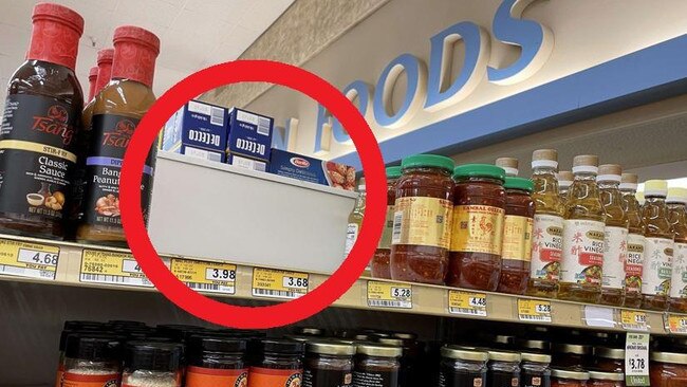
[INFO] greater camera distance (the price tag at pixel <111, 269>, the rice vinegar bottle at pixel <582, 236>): the rice vinegar bottle
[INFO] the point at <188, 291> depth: 0.898 m
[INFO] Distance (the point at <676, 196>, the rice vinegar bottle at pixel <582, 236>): 0.283 m
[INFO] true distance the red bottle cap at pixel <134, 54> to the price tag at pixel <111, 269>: 0.211 m
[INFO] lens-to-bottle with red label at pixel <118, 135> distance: 0.902 m
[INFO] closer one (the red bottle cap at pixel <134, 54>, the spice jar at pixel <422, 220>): the red bottle cap
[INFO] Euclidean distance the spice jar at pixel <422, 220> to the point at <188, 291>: 0.300 m
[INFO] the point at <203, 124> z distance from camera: 1.003 m
